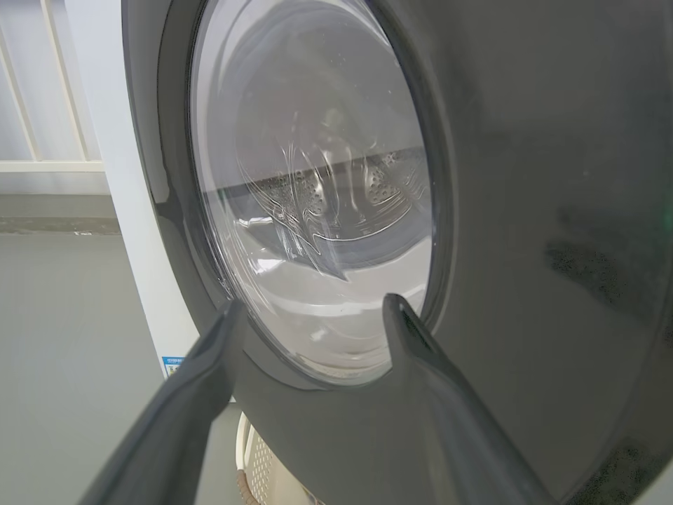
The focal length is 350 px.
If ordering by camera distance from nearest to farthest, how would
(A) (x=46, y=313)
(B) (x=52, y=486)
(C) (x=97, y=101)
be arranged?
1. (C) (x=97, y=101)
2. (B) (x=52, y=486)
3. (A) (x=46, y=313)

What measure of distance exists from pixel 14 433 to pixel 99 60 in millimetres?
610

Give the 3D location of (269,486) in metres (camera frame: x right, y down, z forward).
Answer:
(-0.095, 0.333, 0.494)

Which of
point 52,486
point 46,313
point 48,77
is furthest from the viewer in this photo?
point 48,77

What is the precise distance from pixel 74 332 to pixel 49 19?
0.90 metres

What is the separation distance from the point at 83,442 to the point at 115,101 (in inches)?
20.84

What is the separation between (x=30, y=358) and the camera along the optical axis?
0.68 meters

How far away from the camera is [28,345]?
0.71 m

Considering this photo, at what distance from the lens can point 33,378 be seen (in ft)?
2.10

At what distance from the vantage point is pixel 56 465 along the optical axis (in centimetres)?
50.4

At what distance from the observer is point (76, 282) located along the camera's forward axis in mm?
922

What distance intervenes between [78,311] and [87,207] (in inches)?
21.43

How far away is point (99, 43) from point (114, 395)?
579 mm

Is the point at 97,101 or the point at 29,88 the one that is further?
the point at 29,88

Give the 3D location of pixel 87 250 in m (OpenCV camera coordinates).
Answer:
(-0.792, -0.004, 1.069)

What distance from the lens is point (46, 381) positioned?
25.08 inches

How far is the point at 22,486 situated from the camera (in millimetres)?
473

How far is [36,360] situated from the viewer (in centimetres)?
68.1

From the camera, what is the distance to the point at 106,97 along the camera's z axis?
1.180 feet

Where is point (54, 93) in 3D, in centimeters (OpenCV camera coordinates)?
(-90.1, -50.8, 104.3)

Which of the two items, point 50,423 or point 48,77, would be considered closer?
point 50,423

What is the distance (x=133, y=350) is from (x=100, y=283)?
12.74 inches

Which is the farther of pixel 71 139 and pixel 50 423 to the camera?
pixel 71 139
